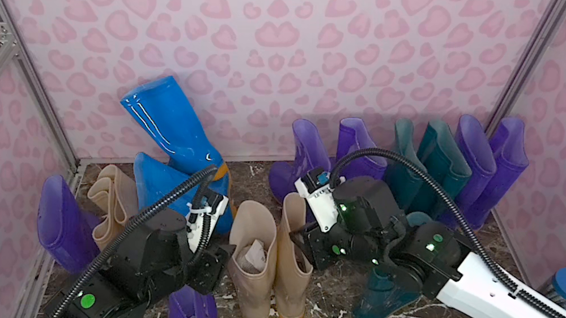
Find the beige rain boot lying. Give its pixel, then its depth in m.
(252, 246), 0.811 m
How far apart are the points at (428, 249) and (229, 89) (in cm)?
73.8
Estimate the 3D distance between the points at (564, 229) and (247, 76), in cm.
81.3
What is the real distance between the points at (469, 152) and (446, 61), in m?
0.295
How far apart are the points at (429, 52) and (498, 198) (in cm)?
38.0
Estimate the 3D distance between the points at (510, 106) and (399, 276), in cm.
83.5
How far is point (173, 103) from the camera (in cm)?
95.8
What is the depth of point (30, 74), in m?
1.019
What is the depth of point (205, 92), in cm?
110.4
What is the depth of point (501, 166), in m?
0.857
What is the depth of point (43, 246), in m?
0.743
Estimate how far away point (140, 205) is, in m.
0.879
